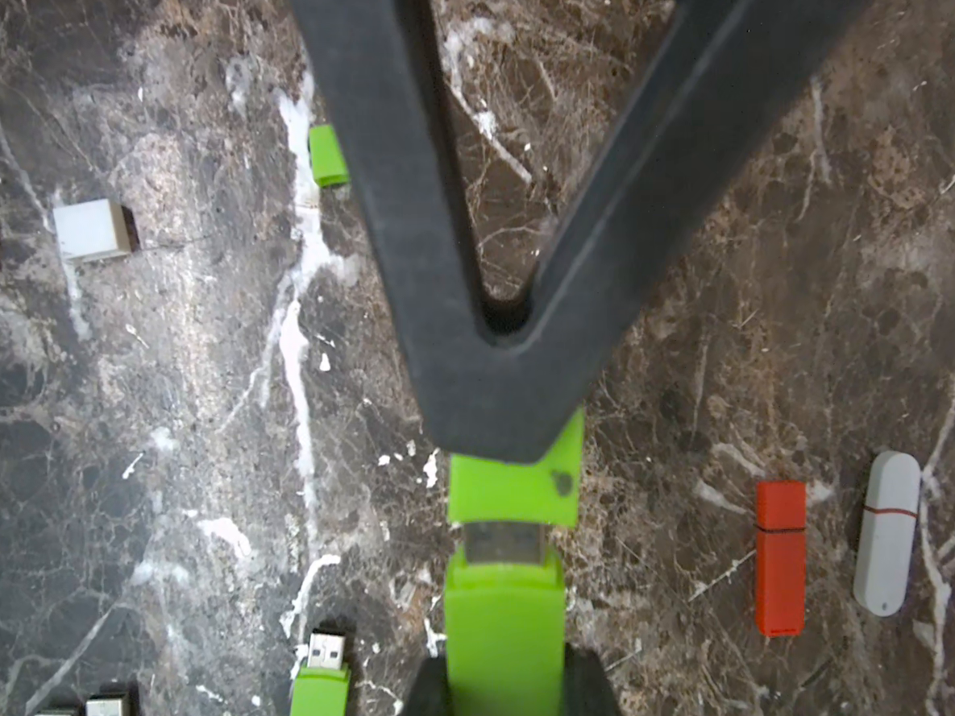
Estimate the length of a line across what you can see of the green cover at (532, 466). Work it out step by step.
Actual span ≈ 1.8 cm
Edges: (450, 465), (580, 468)
Apparent span = √((580 - 450)² + (468 - 465)²) = 130 px
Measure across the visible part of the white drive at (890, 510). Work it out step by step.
Actual span ≈ 6.1 cm
Edges: (875, 615), (899, 452)
Apparent span = √((899 - 875)² + (615 - 452)²) = 165 px
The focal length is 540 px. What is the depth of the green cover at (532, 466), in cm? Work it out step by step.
Depth = focal length · actual span / apparent span = 540 · 1.8 / 130 = 7.5 cm
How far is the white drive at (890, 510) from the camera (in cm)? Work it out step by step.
Depth = focal length · actual span / apparent span = 540 · 6.1 / 165 = 20.0 cm
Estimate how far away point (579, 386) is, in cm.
6.4
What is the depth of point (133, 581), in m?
0.189
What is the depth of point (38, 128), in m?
0.180
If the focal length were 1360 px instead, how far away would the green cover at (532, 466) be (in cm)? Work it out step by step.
Depth = focal length · actual span / apparent span = 1360 · 1.8 / 130 = 18.8 cm
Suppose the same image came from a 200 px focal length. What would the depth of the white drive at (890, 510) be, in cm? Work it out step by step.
Depth = focal length · actual span / apparent span = 200 · 6.1 / 165 = 7.4 cm
